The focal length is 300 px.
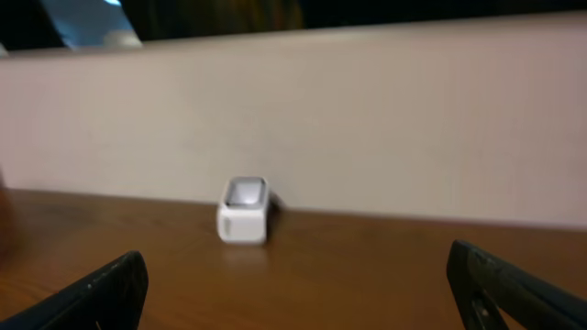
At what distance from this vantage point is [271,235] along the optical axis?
57.5 cm

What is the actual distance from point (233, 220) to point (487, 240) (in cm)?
46.1

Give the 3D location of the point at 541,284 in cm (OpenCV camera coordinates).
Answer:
(5.5, 2.7, 6.5)

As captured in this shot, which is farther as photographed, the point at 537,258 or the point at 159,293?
the point at 537,258

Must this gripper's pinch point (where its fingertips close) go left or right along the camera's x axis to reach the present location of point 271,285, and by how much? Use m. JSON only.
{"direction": "left", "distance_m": 0.028}

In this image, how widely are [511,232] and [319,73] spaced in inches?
18.59

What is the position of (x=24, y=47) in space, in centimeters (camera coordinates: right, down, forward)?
(-69.5, -30.4, 77.0)

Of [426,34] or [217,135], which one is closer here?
[426,34]

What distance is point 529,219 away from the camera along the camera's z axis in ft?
1.887

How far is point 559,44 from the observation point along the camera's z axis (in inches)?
19.03

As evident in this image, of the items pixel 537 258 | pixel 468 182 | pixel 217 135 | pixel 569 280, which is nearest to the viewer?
pixel 569 280

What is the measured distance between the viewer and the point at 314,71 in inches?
22.88

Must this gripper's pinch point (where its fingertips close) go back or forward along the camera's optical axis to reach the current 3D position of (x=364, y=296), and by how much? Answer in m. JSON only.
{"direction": "forward", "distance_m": 0.321}

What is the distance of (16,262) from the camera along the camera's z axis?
0.516 metres

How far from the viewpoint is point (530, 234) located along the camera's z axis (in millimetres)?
547

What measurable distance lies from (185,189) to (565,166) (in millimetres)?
782

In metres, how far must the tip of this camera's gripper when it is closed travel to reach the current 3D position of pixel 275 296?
0.361

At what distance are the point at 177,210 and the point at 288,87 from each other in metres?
0.377

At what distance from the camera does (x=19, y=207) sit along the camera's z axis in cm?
73.2

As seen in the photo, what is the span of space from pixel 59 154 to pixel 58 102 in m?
0.143

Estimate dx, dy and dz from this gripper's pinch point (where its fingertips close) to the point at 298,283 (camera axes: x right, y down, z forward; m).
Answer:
(0.012, 0.145, 0.349)

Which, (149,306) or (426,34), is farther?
(426,34)

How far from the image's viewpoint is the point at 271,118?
2.060 ft

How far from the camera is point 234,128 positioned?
654mm

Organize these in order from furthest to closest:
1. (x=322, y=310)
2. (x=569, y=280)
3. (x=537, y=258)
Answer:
(x=537, y=258), (x=569, y=280), (x=322, y=310)

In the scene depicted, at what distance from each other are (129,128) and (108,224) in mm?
229

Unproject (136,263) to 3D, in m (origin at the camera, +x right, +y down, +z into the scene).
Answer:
(-0.044, 0.029, 0.085)
